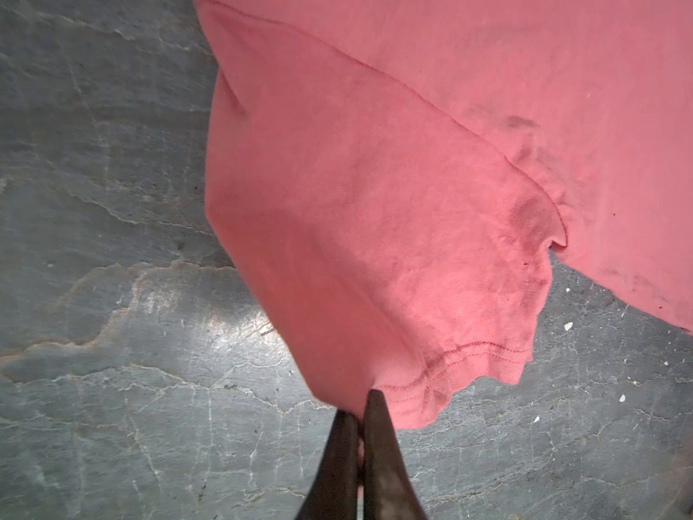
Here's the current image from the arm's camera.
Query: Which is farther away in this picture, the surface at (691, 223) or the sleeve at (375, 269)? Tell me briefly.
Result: The surface at (691, 223) is the farther one.
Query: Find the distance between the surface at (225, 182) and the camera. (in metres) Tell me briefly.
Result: Close to 0.124 metres.
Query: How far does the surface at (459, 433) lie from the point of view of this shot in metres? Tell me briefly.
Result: Roughly 0.193 metres.
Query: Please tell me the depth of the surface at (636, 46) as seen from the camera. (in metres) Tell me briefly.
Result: Approximately 0.157 metres.
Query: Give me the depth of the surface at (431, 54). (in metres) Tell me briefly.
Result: I'd estimate 0.129 metres.
